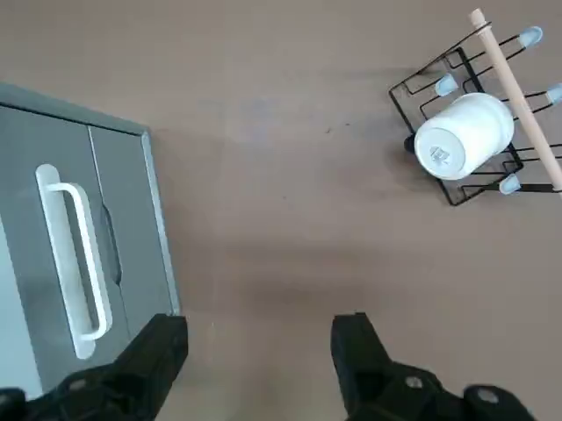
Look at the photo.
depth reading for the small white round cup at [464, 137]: 406 millimetres.
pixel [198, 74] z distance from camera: 566 millimetres.
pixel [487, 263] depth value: 593 millimetres.
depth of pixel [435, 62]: 553 millimetres.
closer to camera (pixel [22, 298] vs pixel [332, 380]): Pixel [22, 298].
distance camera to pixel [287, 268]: 604 millimetres.
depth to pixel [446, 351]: 616 millimetres.
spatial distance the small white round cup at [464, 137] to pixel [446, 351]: 410 millimetres.
